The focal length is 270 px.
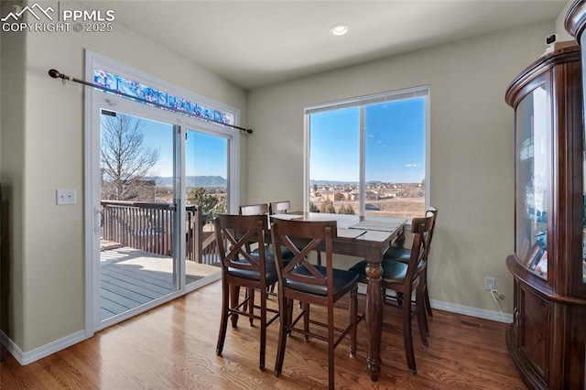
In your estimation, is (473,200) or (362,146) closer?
(473,200)

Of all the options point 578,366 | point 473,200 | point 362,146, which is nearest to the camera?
point 578,366

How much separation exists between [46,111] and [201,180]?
1.58 meters

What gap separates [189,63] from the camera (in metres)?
3.03

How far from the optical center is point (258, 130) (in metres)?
3.84

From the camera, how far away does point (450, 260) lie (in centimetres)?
265

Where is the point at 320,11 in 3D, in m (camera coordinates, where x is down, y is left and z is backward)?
(-1.51, -0.23, -2.18)

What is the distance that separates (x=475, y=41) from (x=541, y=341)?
8.27 feet

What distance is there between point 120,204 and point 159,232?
56cm

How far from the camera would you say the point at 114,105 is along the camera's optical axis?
234 centimetres

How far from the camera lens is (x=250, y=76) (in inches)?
136

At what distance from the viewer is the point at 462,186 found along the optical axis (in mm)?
2584

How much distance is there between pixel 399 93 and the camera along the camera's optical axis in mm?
2887

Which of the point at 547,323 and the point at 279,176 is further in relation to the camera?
the point at 279,176

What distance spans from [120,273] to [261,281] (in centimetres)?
177

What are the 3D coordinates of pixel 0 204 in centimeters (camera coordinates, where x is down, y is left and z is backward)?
(7, 222, -202)

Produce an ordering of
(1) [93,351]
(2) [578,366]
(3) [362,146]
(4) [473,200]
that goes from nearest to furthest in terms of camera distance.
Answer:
(2) [578,366], (1) [93,351], (4) [473,200], (3) [362,146]

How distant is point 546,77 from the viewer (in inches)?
59.1

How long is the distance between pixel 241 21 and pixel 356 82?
1.45m

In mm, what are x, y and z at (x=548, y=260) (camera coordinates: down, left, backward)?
(369, -1438, -1495)

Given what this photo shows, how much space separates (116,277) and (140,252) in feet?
1.03

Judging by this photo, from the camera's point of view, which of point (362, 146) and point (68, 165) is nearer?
point (68, 165)

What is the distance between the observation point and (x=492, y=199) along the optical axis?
2467mm
